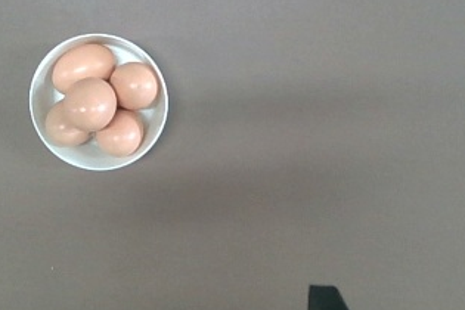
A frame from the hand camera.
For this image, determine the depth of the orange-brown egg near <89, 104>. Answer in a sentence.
The z-distance from the camera to the orange-brown egg near <89, 104> is 0.463 m.
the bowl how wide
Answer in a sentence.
The physical width of the bowl comes out to 0.120 m.
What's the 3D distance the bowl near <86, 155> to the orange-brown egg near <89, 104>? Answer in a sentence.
A straight line from the bowl near <86, 155> to the orange-brown egg near <89, 104> would be 0.062 m long.
